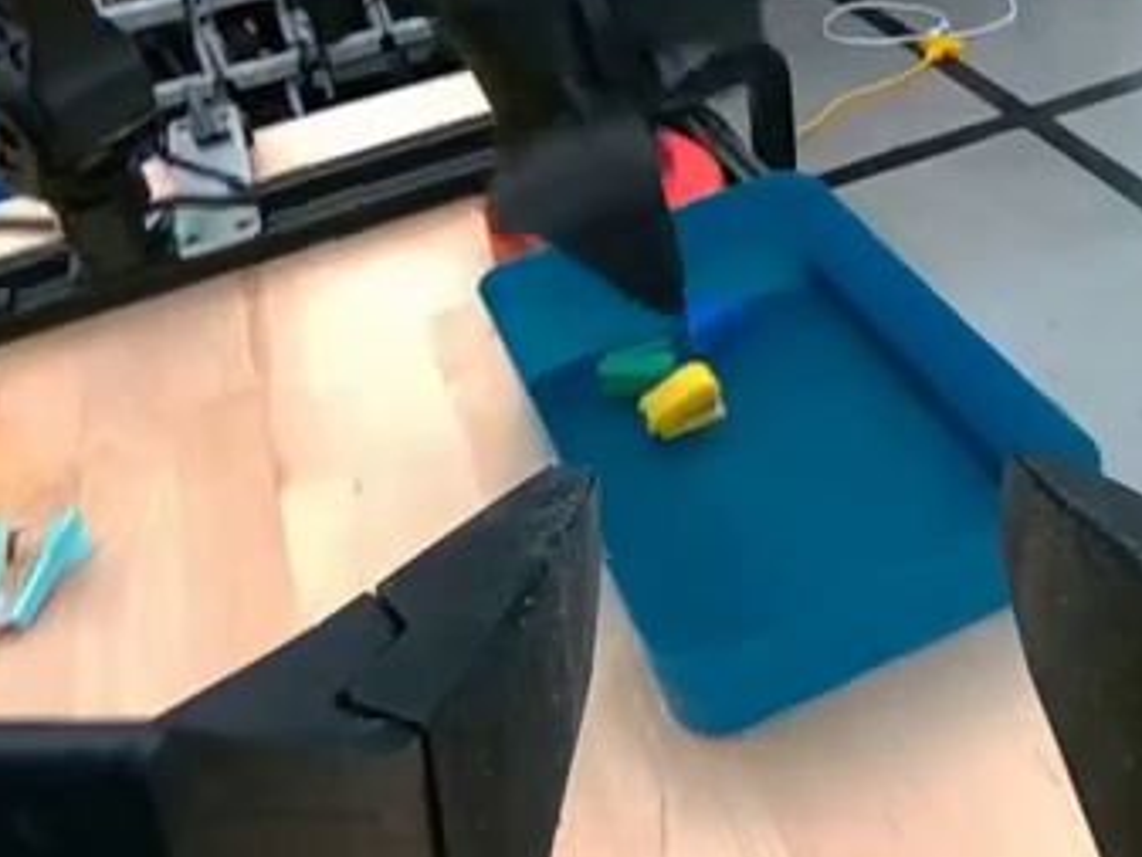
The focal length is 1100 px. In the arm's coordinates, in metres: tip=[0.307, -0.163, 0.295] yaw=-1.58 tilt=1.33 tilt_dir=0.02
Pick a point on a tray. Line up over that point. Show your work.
Tray: at (804, 557)
Going straight down, the gripper lands: below the picture
Gap right in the picture ≈ 0.006 m
Gap up in the picture ≈ 0.248 m
Picture right, in the arm's axes = (cos(yaw), sin(yaw)) = (cos(-1.58), sin(-1.58)) = (-0.009, -1.000)
Picture up, in the arm's axes = (-sin(yaw), cos(yaw)) = (1.000, -0.009)
Move = gap right · picture right + gap up · picture up = 0.006 · (-0.009, -1.000) + 0.248 · (1.000, -0.009) = (0.248, -0.008) m
Goal = tip + move = (0.307, -0.163) + (0.248, -0.008) = (0.555, -0.171) m
Length of the move = √(0.248² + (-0.008)²) = 0.248 m
Lined up before the move (within 0.02 m)? 0.248 ≥ 0.02, so no
